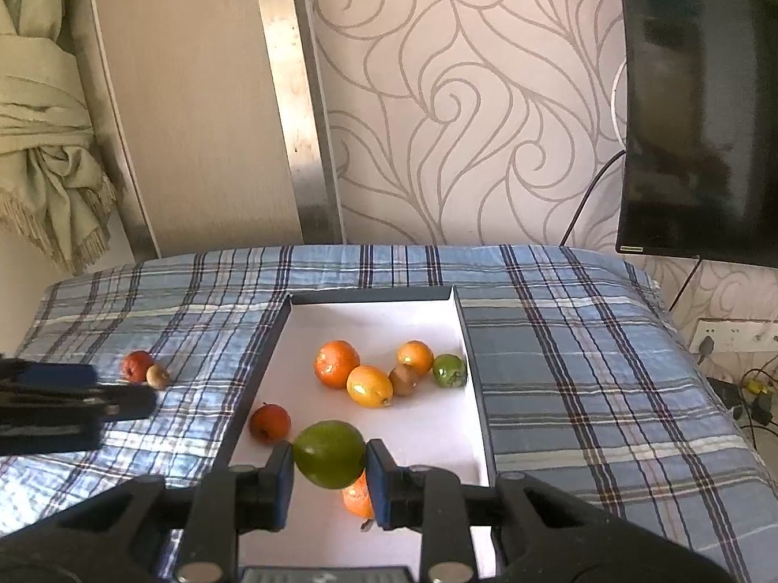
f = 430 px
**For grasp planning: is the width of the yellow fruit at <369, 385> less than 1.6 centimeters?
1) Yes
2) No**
2) No

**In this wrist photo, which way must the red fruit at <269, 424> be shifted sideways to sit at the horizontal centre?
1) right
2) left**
1) right

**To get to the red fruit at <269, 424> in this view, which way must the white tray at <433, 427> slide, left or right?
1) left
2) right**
1) left

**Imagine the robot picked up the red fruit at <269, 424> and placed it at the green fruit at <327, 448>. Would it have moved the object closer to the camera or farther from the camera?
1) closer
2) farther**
1) closer

